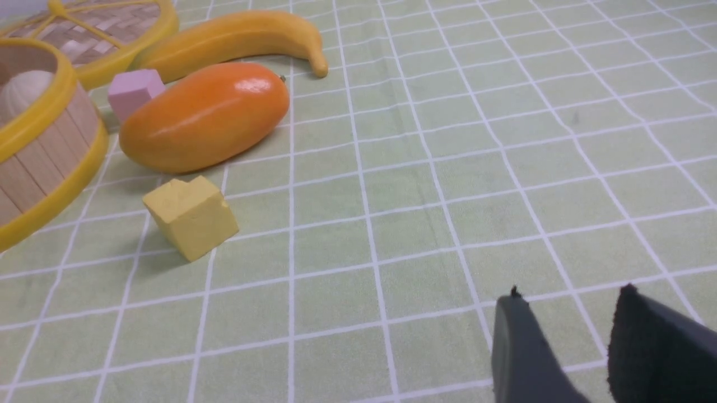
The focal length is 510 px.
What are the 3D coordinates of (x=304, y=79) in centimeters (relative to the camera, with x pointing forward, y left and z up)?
(44.9, 5.7, 11.6)

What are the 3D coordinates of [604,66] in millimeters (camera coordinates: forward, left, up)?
(396, -182, 112)

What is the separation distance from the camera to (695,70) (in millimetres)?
375

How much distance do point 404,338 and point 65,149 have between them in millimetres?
278

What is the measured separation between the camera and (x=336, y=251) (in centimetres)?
29.7

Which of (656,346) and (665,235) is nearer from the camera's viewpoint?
(656,346)

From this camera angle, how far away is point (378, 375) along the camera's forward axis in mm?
237

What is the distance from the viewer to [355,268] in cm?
28.5

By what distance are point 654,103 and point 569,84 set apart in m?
0.06

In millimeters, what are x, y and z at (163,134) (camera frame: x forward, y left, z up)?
(341, 137, 51)

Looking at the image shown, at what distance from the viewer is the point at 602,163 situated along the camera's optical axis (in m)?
0.32

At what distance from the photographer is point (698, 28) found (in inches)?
16.38

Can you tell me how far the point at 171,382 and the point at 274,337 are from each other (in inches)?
2.10

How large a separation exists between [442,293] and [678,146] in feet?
0.61

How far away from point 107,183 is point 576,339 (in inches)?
13.01

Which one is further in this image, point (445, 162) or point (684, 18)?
point (684, 18)

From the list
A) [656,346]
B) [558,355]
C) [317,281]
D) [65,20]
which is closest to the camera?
[656,346]

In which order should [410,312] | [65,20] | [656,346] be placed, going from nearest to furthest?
[656,346] → [410,312] → [65,20]

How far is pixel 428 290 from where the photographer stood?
10.53 inches

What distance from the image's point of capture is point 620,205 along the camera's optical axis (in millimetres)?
292

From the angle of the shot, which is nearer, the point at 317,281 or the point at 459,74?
the point at 317,281

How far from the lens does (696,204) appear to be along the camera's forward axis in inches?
11.21

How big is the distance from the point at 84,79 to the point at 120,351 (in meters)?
0.32
